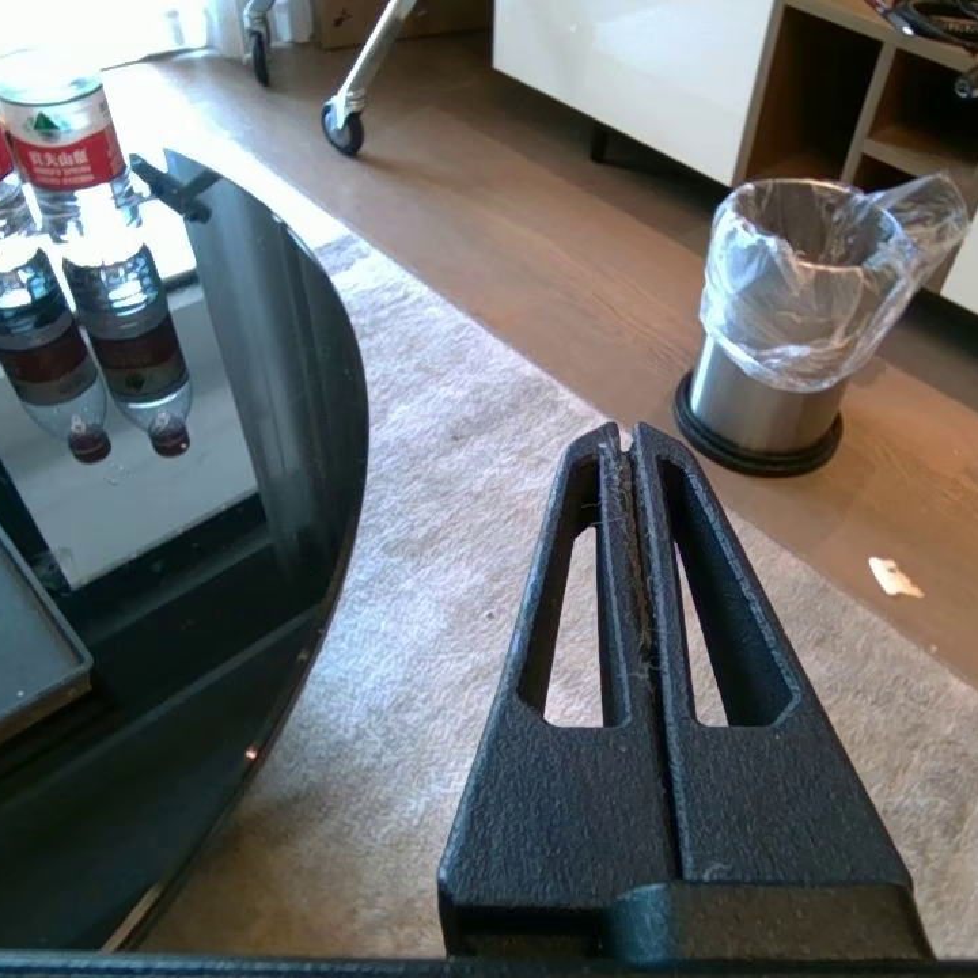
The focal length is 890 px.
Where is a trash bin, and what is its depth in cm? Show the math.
Pixel: (781, 357)
Opposite edges: (710, 246), (877, 346)
Size in pixels = √((877 − 710)² + (346 − 246)²) = 195 px
Actual size ≈ 21.6 cm
Distance = focal length × actual size ÷ size in pixels = 890 × 21.6 ÷ 195 = 98.6 cm
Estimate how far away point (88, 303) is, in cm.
57.4
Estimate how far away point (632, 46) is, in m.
1.449
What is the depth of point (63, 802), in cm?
34.7
